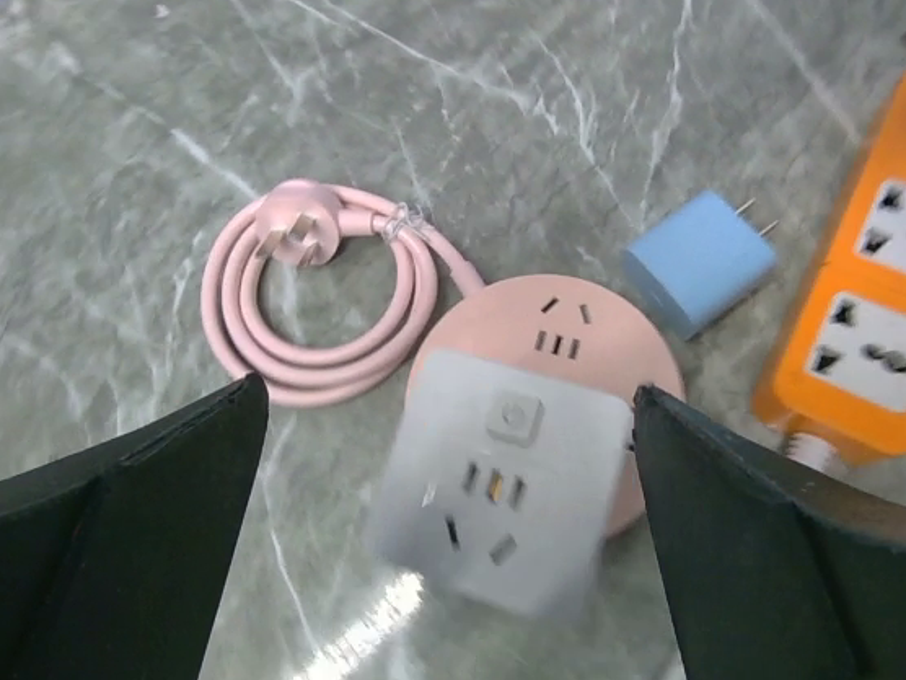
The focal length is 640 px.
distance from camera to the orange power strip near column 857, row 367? 22cm.
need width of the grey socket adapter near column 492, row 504 6cm.
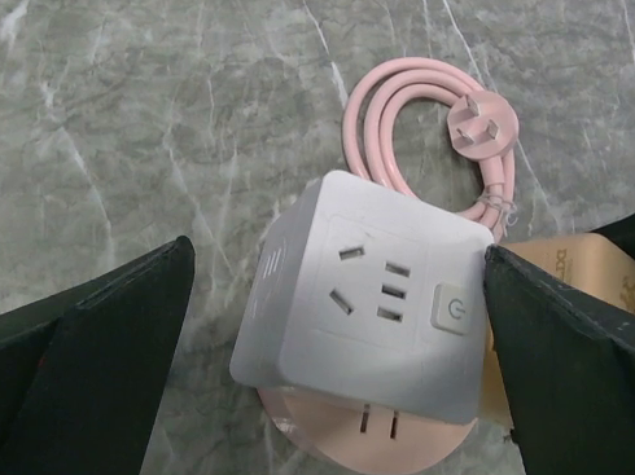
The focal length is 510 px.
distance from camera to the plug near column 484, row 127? 26cm.
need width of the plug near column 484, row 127 3cm.
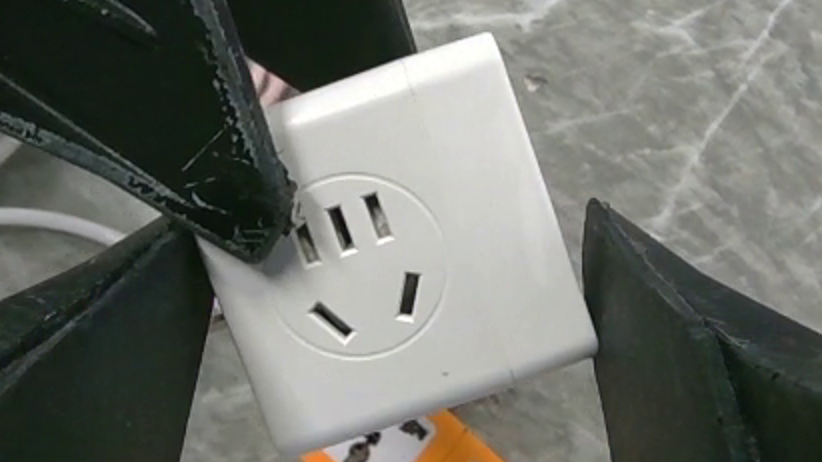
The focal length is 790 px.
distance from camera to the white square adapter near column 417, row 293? 13cm.
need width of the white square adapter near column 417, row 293 6cm.
